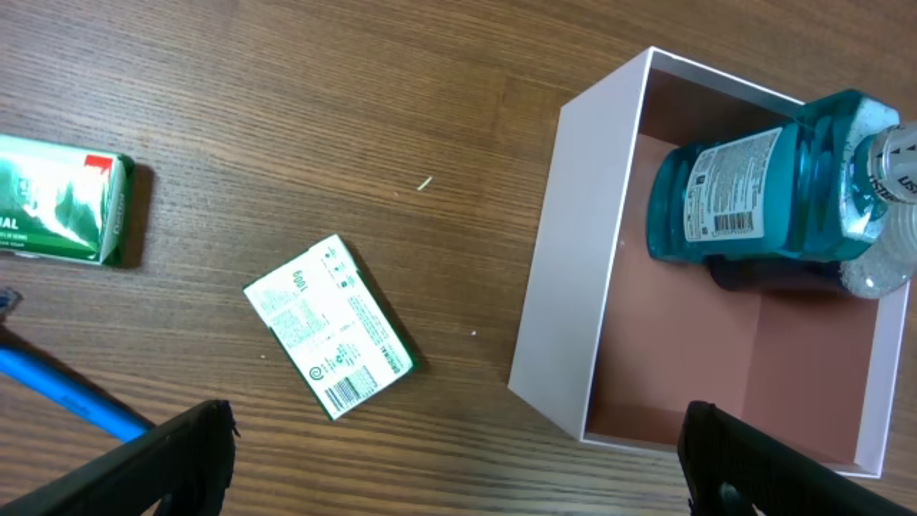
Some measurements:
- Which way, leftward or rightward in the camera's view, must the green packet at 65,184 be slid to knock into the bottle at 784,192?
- Rightward
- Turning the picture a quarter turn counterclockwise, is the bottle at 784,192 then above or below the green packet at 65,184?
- Above
